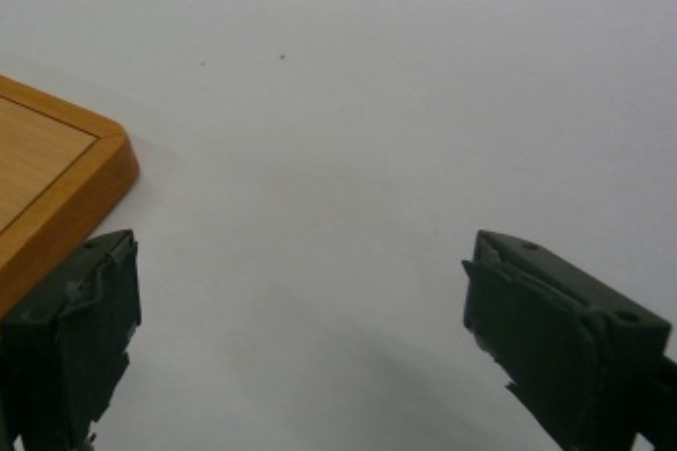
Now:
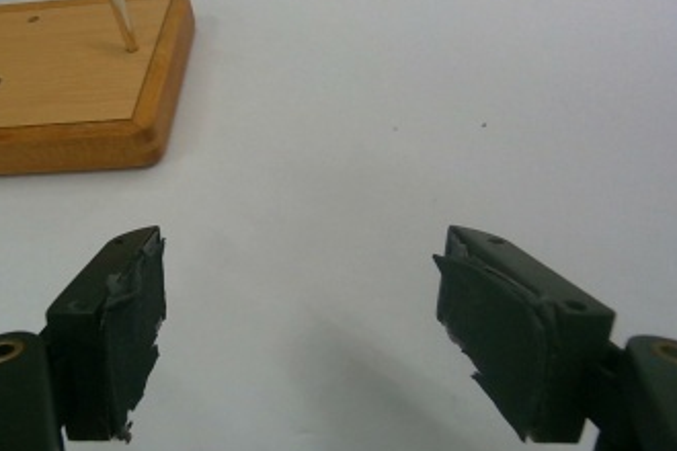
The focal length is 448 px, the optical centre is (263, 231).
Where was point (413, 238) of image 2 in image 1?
[206, 154]
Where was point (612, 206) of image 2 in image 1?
[381, 116]
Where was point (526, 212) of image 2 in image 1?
[308, 125]
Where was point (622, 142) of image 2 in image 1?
[398, 65]
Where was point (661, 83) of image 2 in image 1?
[436, 17]
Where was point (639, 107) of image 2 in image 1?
[415, 36]
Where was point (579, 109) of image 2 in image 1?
[368, 39]
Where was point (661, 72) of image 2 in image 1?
[438, 8]
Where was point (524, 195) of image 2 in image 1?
[309, 112]
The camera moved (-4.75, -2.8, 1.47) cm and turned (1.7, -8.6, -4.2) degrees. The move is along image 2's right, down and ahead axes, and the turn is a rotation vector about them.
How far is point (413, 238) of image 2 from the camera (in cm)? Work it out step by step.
In image 1: (206, 154)
Lens distortion: small
Corrected for the turn = (206, 154) rotated by (-1.7, 8.6, 4.2) degrees = (279, 167)
Disparity in x = 279 - 413 = -134 px
Pixels from centre = 279 - 263 = 16 px
Depth = (focal length · move right - pixels from centre · move ahead) / disparity = (448 · (-4.75) - 16 · 1.47) / (-134) = (-2128 - 23.52) / (-134) = -2151.52 / (-134) = 16.1 cm
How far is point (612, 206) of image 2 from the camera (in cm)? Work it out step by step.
In image 1: (381, 116)
Lens distortion: small
Corrected for the turn = (381, 116) rotated by (-1.7, 8.6, 4.2) degrees = (463, 136)
Disparity in x = 463 - 612 = -149 px
Pixels from centre = 463 - 263 = 200 px
Depth = (focal length · move right - pixels from centre · move ahead) / disparity = (448 · (-4.75) - 200 · 1.47) / (-149) = (-2128 - 294) / (-149) = -2422 / (-149) = 16.3 cm
